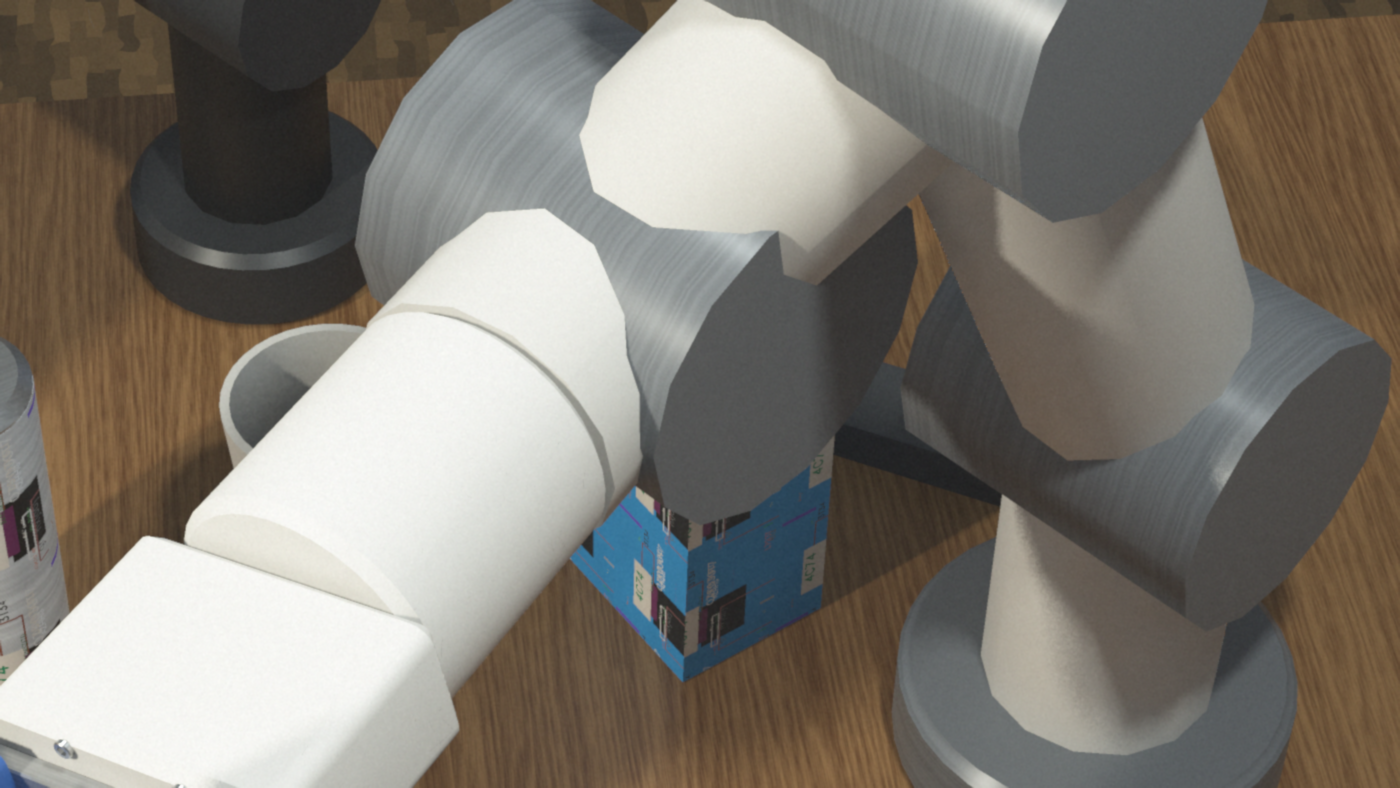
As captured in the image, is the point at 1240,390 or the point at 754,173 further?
the point at 1240,390

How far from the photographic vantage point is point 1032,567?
104.4 cm

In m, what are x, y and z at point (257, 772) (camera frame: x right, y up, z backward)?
(-0.095, -0.081, -0.744)

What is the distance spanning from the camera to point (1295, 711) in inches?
43.43

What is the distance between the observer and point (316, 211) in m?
1.25

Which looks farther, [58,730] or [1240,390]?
[1240,390]

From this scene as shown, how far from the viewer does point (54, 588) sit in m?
1.10

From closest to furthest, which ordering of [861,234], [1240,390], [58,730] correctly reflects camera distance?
[58,730] → [861,234] → [1240,390]

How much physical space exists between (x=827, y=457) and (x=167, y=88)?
162.7 centimetres

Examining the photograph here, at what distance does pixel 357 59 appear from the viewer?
2687mm

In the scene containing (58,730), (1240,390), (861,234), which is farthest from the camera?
(1240,390)

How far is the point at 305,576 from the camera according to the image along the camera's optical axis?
78.9 cm

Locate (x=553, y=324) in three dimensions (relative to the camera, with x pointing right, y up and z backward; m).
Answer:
(-0.035, 0.016, -0.824)

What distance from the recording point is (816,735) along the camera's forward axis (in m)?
1.13

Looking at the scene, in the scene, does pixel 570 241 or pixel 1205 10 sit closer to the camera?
pixel 1205 10

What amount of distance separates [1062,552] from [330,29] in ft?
1.08

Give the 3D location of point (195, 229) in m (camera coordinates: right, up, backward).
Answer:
(-0.180, 0.059, -1.239)

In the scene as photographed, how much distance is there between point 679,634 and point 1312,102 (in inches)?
15.26

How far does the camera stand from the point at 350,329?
1.11 m

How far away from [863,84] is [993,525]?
434 millimetres

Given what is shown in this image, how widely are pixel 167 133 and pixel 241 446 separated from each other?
0.23 m

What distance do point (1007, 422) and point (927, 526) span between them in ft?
0.67

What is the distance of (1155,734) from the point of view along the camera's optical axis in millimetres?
1082
